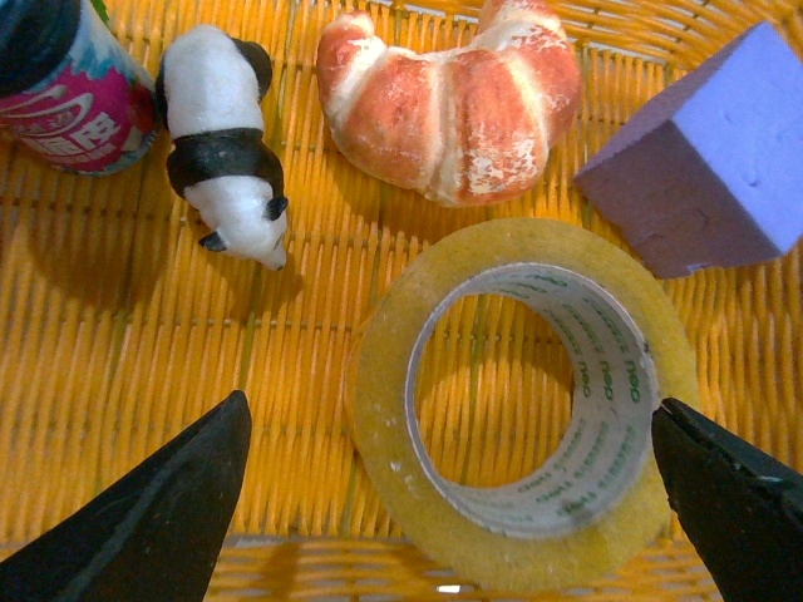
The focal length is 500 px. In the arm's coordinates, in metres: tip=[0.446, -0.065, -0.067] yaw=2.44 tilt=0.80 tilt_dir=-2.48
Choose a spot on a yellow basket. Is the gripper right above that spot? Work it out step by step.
Yellow basket: at (132, 326)
Where the gripper would land: (398, 418)
Gap right in the picture ≈ -0.086 m
Gap up in the picture ≈ 0.031 m
Picture right, in the arm's axes = (cos(yaw), sin(yaw)) = (cos(2.44), sin(2.44)) = (-0.764, 0.645)
Picture up, in the arm's axes = (-sin(yaw), cos(yaw)) = (-0.645, -0.764)
Move = gap right × picture right + gap up × picture up = -0.086 × (-0.764, 0.645) + 0.031 × (-0.645, -0.764) = (0.046, -0.079) m
Goal = tip + move = (0.446, -0.065) + (0.046, -0.079) = (0.492, -0.144) m
Distance to move = √(0.046² + (-0.079)²) = 0.091 m
Lined up (within 0.02 m)? 0.091 ≥ 0.02, so no
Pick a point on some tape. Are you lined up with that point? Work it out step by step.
Tape: at (553, 529)
Where the gripper would land: (398, 418)
Gap right in the picture ≈ 0.048 m
Gap up in the picture ≈ -0.031 m
Picture right, in the arm's axes = (cos(yaw), sin(yaw)) = (cos(2.44), sin(2.44)) = (-0.764, 0.645)
Picture up, in the arm's axes = (-sin(yaw), cos(yaw)) = (-0.645, -0.764)
Move = gap right × picture right + gap up × picture up = 0.048 × (-0.764, 0.645) + (-0.031) × (-0.645, -0.764) = (-0.017, 0.055) m
Goal = tip + move = (0.446, -0.065) + (-0.017, 0.055) = (0.429, -0.010) m
Distance to move = √((-0.017)² + 0.055²) = 0.058 m
Lined up (within 0.02 m)? 0.058 ≥ 0.02, so no
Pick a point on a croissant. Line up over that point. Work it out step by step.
Croissant: at (458, 126)
Where the gripper would land: (398, 418)
Gap right in the picture ≈ 0.016 m
Gap up in the picture ≈ 0.092 m
Picture right, in the arm's axes = (cos(yaw), sin(yaw)) = (cos(2.44), sin(2.44)) = (-0.764, 0.645)
Picture up, in the arm's axes = (-sin(yaw), cos(yaw)) = (-0.645, -0.764)
Move = gap right × picture right + gap up × picture up = 0.016 × (-0.764, 0.645) + 0.092 × (-0.645, -0.764) = (-0.072, -0.060) m
Goal = tip + move = (0.446, -0.065) + (-0.072, -0.060) = (0.374, -0.125) m
Distance to move = √((-0.072)² + (-0.060)²) = 0.094 m
Lined up before the move (within 0.02 m)? 0.094 ≥ 0.02, so no
